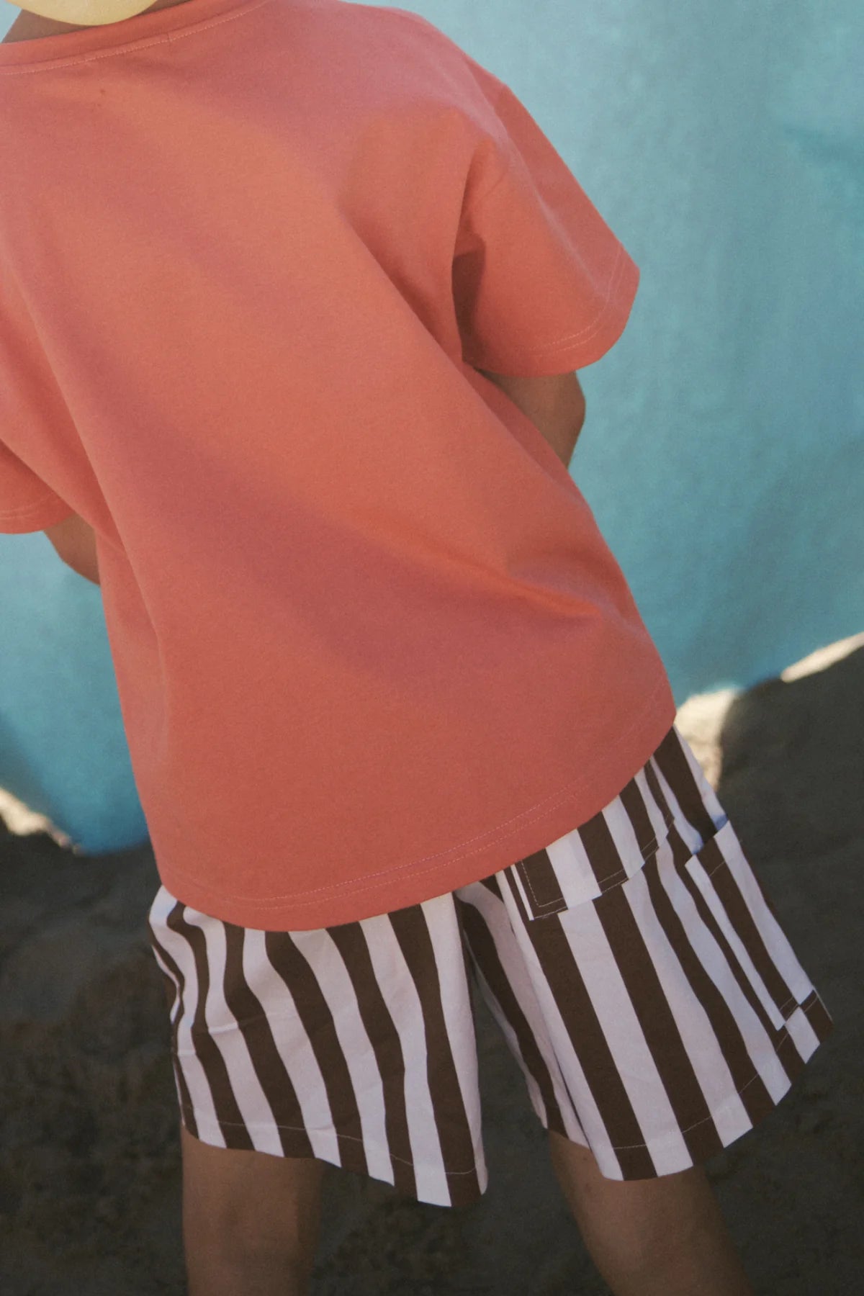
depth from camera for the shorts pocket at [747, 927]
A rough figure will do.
Around 40 inches.
